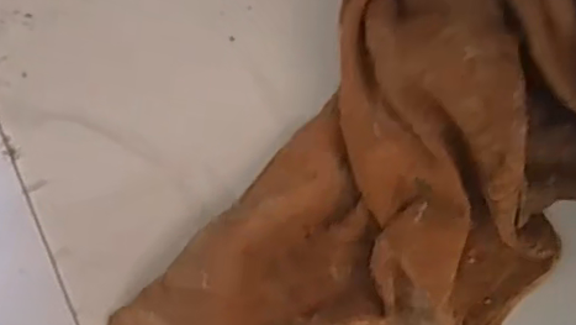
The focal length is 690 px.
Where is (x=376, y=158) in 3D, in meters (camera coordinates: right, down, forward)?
(0.050, -0.002, 0.384)

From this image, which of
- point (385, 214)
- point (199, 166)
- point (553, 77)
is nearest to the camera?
point (553, 77)

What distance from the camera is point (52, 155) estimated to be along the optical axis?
0.450 meters

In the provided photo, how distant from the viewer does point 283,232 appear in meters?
0.407

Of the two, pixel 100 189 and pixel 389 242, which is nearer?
pixel 389 242

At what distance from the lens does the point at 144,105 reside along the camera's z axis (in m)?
0.445

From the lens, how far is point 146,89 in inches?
17.49

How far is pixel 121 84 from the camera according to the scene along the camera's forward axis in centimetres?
44.7

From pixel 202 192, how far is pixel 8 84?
0.440 ft

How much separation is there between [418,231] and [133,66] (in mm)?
202

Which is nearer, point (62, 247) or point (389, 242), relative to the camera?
point (389, 242)

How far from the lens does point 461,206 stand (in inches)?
15.02

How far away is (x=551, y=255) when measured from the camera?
40.0cm

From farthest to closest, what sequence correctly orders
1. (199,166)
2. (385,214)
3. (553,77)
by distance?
(199,166)
(385,214)
(553,77)

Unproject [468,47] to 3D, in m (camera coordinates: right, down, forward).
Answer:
(0.090, -0.057, 0.337)

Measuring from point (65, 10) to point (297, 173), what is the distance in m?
0.178

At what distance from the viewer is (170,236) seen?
17.35 inches

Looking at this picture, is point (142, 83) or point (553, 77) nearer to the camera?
point (553, 77)

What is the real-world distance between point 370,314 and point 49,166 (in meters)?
0.214

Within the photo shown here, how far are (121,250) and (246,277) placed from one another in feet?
0.281

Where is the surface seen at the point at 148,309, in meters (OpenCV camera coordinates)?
(-0.076, 0.082, 0.411)

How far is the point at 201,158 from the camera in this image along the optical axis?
0.439 m

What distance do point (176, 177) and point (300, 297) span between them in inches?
4.17
